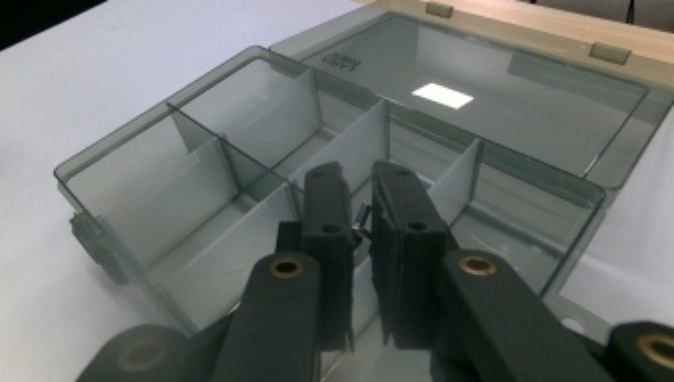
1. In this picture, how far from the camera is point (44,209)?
That's 239 millimetres.
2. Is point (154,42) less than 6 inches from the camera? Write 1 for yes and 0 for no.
0
